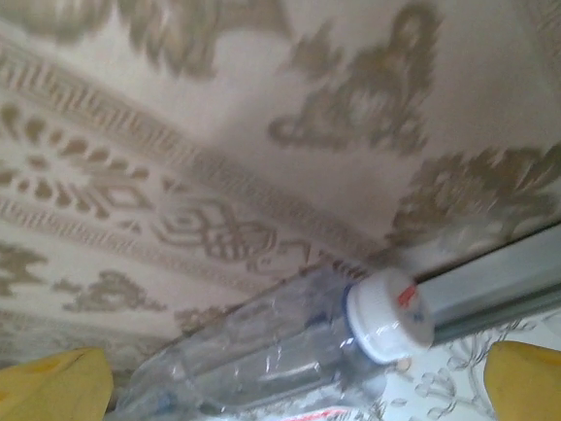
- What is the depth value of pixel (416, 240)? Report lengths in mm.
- 155 mm.
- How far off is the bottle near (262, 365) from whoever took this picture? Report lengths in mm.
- 166 mm.
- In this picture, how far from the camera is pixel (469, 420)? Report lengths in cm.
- 13.3 cm.
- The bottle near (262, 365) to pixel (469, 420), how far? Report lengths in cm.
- 8.4 cm.
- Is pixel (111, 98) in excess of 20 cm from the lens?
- No.
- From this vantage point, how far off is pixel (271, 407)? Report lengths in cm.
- 16.1 cm.
